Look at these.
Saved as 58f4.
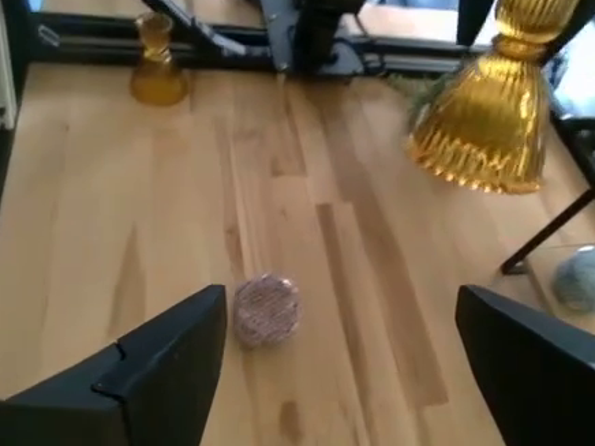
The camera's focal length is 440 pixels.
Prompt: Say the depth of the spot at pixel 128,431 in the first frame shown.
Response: 6.0 cm

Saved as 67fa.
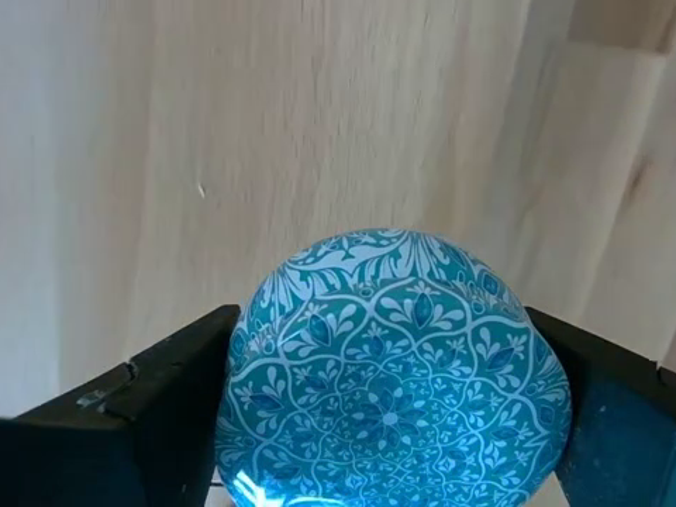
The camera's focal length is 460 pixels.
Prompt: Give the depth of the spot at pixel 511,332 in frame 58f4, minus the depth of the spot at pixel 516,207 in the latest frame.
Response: -8.2 cm

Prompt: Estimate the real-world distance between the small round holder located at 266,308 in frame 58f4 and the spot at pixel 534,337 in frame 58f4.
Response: 32.2 cm

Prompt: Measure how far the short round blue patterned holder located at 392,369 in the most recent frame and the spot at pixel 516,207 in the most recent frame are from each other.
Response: 11.0 cm

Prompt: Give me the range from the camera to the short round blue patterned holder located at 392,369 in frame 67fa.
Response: 7.5 cm

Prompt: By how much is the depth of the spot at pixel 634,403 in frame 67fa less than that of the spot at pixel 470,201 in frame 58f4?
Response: 48.5 cm

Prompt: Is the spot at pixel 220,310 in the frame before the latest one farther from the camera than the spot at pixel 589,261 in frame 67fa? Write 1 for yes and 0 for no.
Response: 0

